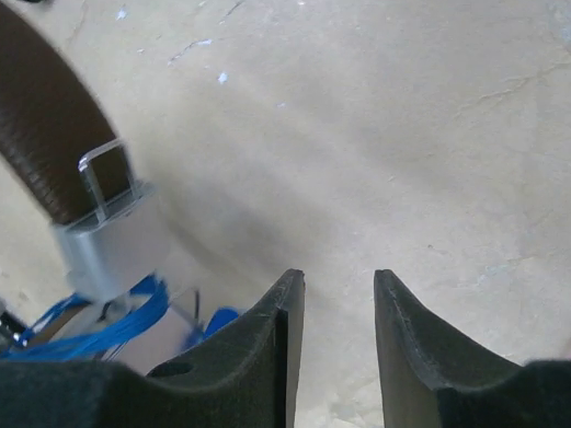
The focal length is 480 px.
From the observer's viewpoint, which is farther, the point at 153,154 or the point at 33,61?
the point at 153,154

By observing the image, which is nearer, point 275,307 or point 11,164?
point 275,307

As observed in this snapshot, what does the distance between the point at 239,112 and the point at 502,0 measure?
0.152 meters

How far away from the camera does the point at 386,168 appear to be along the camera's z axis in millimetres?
262

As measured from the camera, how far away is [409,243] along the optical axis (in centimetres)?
26.6

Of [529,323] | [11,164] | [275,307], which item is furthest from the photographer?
[529,323]

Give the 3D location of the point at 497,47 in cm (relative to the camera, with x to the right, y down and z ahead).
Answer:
(10.8, -8.5, 23.3)

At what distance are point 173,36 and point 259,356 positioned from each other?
0.247 m

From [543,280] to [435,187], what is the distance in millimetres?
79

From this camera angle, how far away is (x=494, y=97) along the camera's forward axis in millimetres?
238

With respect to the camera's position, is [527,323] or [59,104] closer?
[59,104]

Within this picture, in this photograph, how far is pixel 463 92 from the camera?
242 millimetres

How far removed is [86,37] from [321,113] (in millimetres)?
151

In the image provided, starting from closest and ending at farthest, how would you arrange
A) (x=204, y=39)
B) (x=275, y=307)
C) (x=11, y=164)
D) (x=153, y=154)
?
(x=275, y=307)
(x=11, y=164)
(x=204, y=39)
(x=153, y=154)

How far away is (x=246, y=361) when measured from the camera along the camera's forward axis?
0.252ft

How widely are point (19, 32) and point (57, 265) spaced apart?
9.45 inches

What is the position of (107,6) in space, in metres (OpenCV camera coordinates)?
(-0.102, -0.121, 0.295)

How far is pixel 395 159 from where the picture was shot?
0.851 feet

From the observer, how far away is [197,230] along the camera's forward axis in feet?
1.002

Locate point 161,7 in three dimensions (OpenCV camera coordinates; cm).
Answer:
(-6.9, -11.8, 28.4)

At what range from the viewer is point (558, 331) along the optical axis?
249 millimetres

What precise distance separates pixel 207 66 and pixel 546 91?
0.608 ft

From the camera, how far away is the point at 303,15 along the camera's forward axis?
261mm
